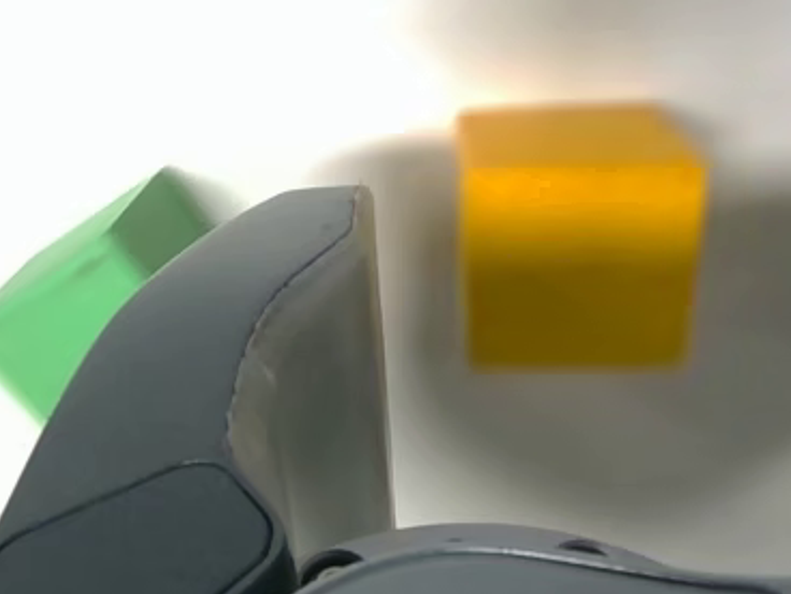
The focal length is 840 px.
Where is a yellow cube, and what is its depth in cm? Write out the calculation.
Position in the image: (581, 196)
Opposite edges: (461, 236), (699, 236)
Span in the image = 699 - 461 = 238 px
Physical span ≈ 4.0 cm
Depth = focal length × physical span / span in the image = 840 × 4.0 / 238 = 14.1 cm
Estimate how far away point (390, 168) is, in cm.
18.3
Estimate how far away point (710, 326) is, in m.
0.194
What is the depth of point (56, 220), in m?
0.194
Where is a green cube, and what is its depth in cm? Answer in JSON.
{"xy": [33, 334], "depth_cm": 15.9}
